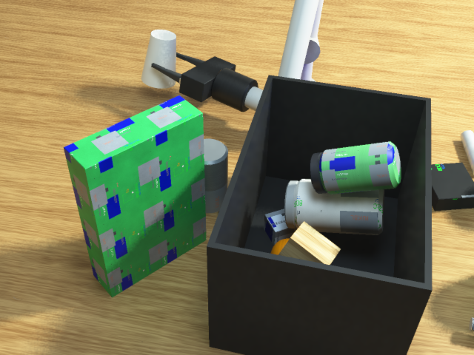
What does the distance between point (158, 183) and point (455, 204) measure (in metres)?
0.545

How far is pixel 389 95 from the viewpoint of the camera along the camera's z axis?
93.7cm

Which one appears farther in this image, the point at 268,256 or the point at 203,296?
the point at 203,296

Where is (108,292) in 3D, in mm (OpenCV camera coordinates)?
(-197, 177, 912)

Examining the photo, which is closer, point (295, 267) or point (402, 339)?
point (295, 267)

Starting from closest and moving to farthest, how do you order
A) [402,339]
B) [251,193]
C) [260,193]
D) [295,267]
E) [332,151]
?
[295,267] < [402,339] < [332,151] < [251,193] < [260,193]

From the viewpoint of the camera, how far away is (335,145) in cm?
102.7

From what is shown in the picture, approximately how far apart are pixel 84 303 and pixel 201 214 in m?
0.225

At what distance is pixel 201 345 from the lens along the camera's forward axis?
2.795 feet

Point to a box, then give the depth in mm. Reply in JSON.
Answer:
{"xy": [452, 187], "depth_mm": 1059}

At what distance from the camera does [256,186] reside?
1.003 m

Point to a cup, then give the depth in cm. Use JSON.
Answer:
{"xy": [161, 58], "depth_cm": 121.0}

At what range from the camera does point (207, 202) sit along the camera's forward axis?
1020 mm

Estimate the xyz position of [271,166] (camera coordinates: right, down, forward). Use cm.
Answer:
(6.3, -2.1, 109.4)

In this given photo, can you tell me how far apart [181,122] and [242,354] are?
1.112 feet

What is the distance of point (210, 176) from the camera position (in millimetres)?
979

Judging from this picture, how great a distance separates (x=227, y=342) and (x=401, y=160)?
1.425 feet

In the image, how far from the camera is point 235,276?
0.727 m

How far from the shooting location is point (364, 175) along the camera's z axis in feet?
2.727
